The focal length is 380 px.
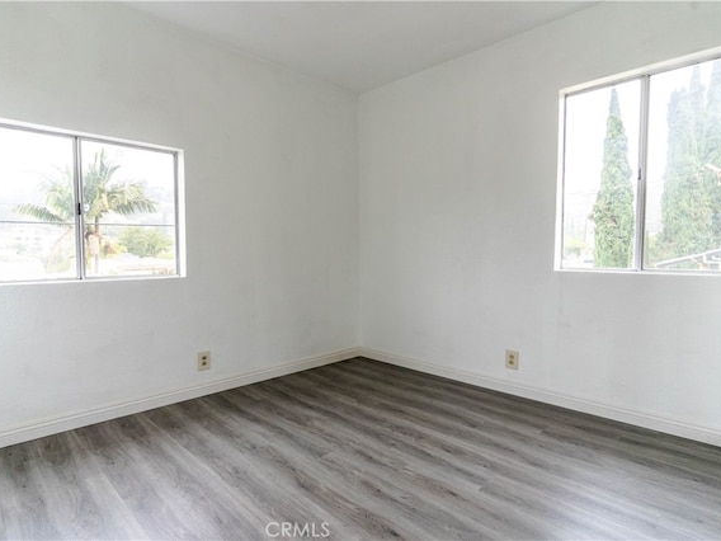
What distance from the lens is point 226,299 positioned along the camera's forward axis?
3.09 meters

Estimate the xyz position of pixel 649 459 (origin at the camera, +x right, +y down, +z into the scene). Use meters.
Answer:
(1.53, 1.00, 2.08)

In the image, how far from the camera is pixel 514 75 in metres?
2.94

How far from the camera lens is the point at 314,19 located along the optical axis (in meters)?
2.66

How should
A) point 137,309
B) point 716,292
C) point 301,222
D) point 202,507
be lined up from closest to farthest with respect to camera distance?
1. point 202,507
2. point 716,292
3. point 137,309
4. point 301,222

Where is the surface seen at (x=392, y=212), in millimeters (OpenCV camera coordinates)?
(316, -573, 3815)

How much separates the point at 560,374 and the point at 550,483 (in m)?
1.13

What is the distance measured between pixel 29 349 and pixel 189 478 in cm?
129

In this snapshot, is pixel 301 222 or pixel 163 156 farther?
pixel 301 222

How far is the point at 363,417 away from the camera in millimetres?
2595

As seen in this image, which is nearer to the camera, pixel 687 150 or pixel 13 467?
pixel 13 467

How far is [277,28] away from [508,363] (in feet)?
10.1

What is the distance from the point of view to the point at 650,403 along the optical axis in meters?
2.44

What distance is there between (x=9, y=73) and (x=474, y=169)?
3121 millimetres

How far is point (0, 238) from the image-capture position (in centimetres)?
218

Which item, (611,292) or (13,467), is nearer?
(13,467)

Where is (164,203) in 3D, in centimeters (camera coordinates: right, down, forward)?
(-147, -50, 284)

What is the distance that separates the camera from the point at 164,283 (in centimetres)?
275

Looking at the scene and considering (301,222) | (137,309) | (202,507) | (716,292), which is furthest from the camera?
(301,222)

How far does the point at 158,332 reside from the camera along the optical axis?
2731 mm

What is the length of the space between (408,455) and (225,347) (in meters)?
1.73

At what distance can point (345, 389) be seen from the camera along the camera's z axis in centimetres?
314

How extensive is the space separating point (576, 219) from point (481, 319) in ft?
3.39
